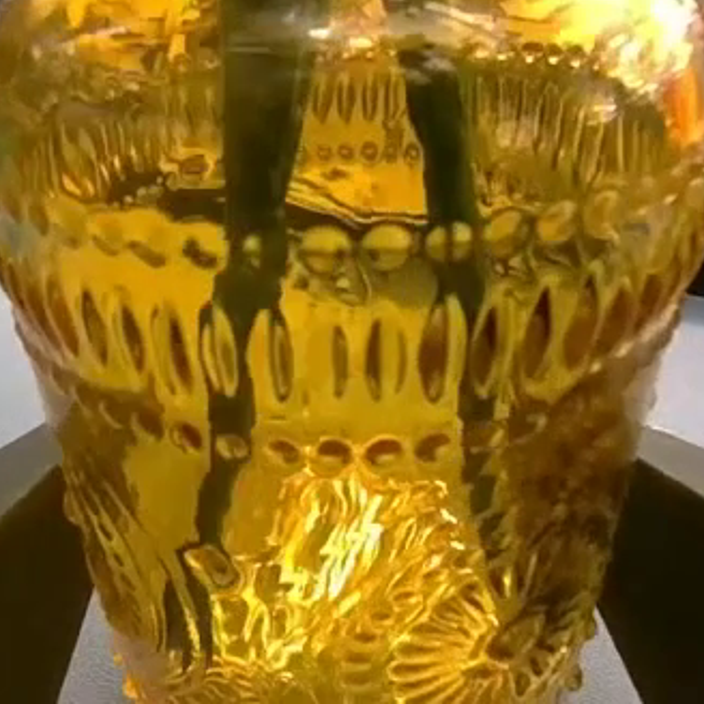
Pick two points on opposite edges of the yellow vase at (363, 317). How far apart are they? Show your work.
Physical size: about 6.3 cm
Edges: (16, 317), (675, 317)
Size in pixels = 675 - 16 = 659 px
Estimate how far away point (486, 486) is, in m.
0.07
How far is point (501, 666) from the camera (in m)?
0.07
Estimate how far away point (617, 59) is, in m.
0.06
